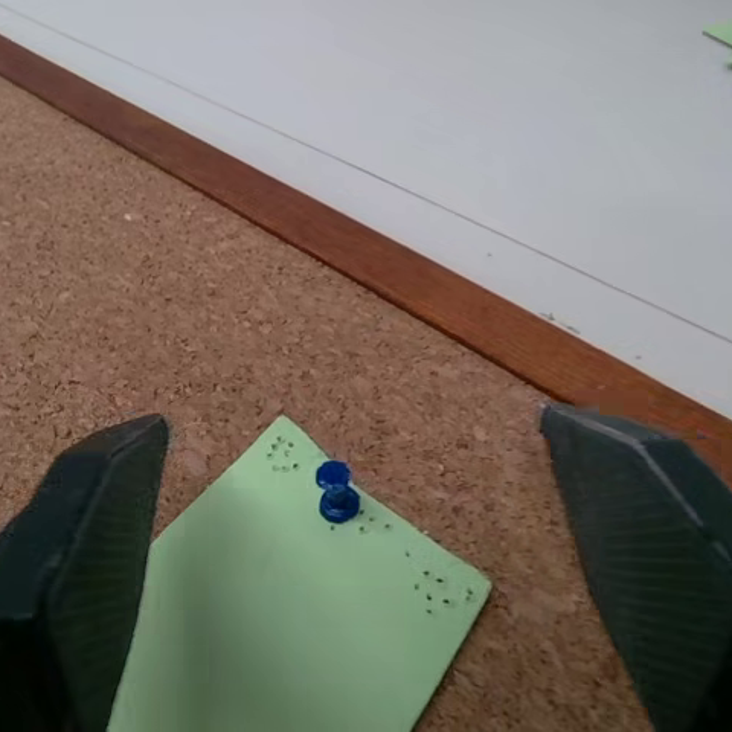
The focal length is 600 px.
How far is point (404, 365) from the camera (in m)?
0.13
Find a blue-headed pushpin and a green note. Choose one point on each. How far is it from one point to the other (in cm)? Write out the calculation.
Blue-headed pushpin: pixel (336, 491), depth: about 10.6 cm
Green note: pixel (276, 639), depth: about 9.8 cm
Difference across the image: about 2.5 cm
Depth difference = 10.6 - 9.8 = 0.8 cm
Total distance = sqrt(difference across the image^2 + depth difference^2) = sqrt(2.5^2 + 0.8^2) = 2.6 cm
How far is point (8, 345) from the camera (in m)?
0.14
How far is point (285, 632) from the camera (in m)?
0.10
